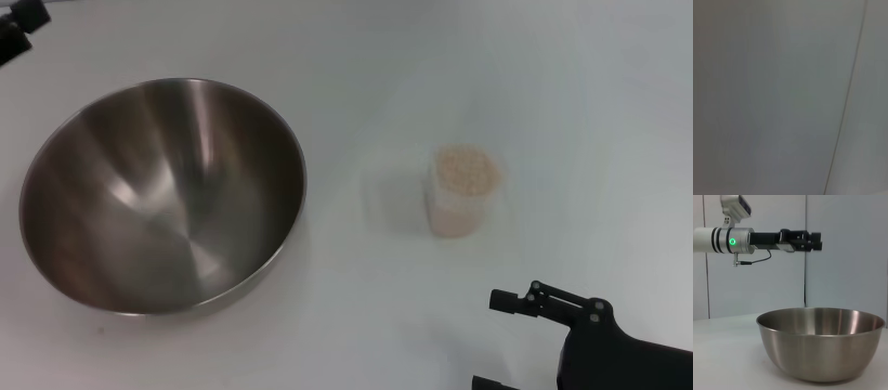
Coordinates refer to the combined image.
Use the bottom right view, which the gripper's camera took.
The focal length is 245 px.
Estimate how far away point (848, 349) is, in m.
0.355
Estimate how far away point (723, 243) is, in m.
0.546
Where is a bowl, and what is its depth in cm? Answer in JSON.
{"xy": [820, 343], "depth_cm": 35.3}
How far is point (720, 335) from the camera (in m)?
0.679
